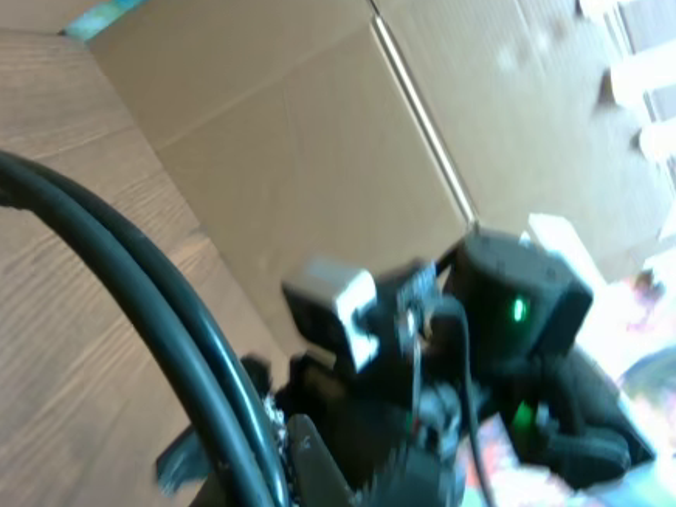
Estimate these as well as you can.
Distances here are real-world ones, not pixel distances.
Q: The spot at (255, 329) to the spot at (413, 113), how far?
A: Roughly 47.9 cm in a straight line.
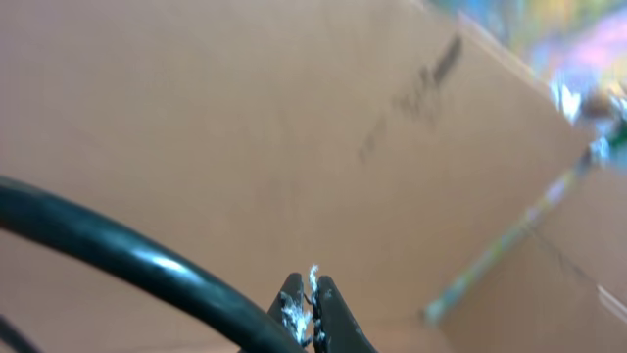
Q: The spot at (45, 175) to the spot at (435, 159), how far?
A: Roughly 59.6 cm in a straight line.
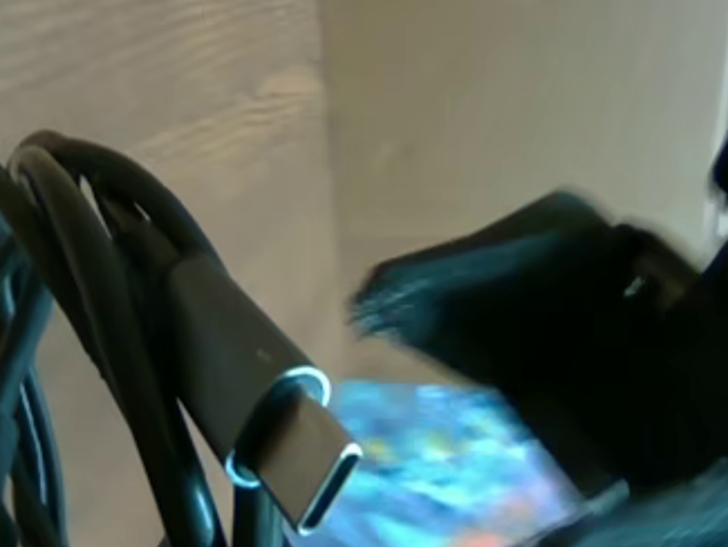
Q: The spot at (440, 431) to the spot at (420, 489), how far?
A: Roughly 10.5 cm in a straight line.
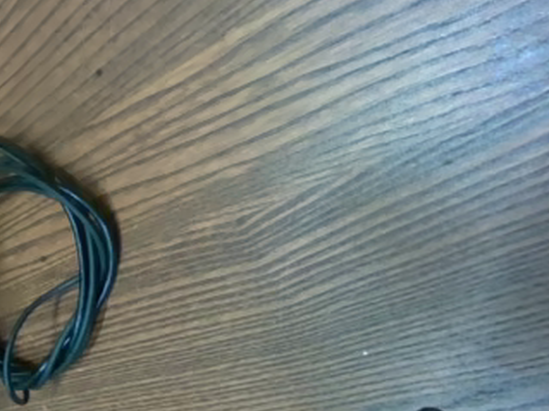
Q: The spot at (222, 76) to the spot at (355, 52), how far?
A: Roughly 5.5 cm in a straight line.
